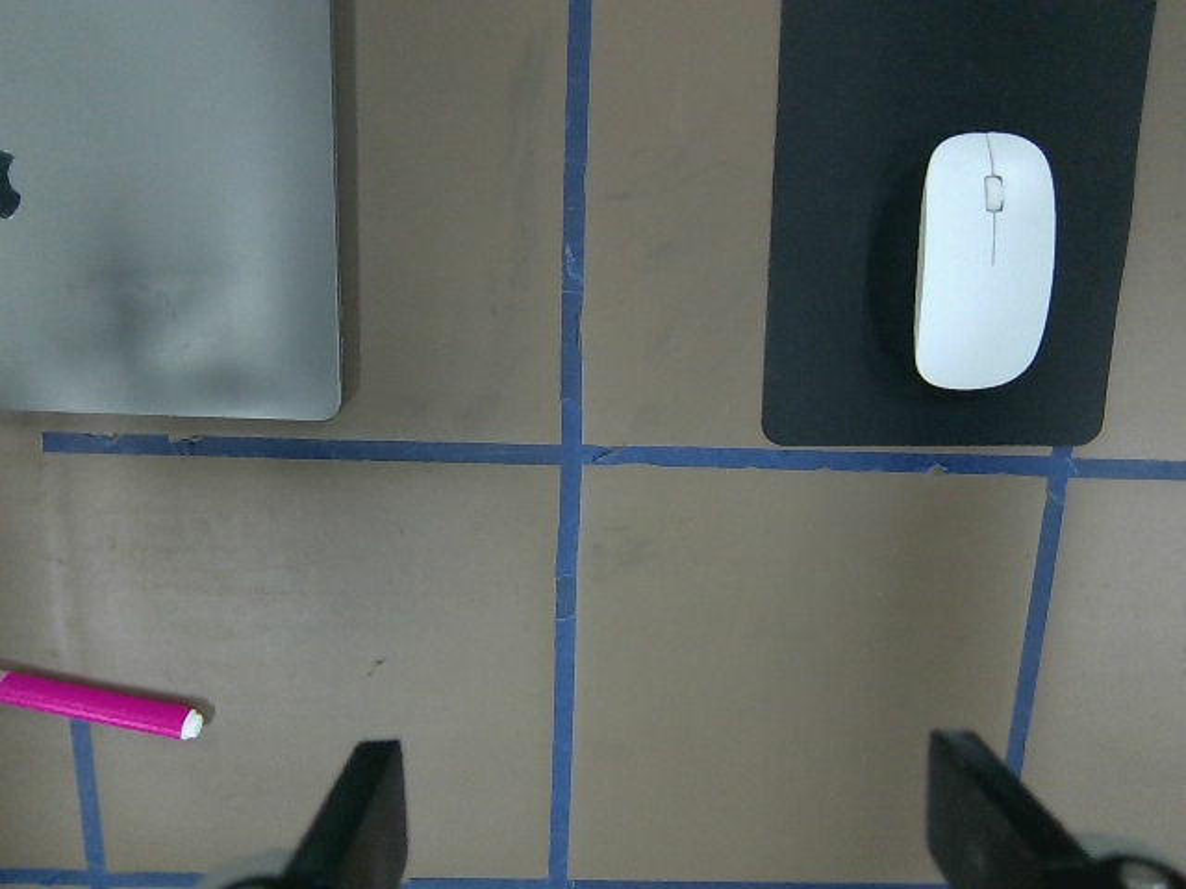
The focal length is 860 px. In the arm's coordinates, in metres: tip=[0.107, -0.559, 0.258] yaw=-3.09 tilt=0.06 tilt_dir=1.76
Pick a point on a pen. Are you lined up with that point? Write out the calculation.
Pen: pixel (34, 693)
Spot straight below the gripper: (619, 487)
Error right in the image: about -0.291 m
Error up in the image: about -0.097 m
Image right, in the arm's axes = (cos(yaw), sin(yaw)) = (cos(-3.09), sin(-3.09)) = (-0.999, -0.052)
Image up, in the arm's axes = (-sin(yaw), cos(yaw)) = (0.052, -0.999)
Move = error right * image right + error up * image up = -0.291 * (-0.999, -0.052) + (-0.097) * (0.052, -0.999) = (0.286, 0.112) m
Goal = tip + move = (0.107, -0.559) + (0.286, 0.112) = (0.393, -0.447) m
Distance to move = sqrt(0.286^2 + 0.112^2) = 0.307 m
Lined up (within 0.02 m)? 0.307 >= 0.02, so no
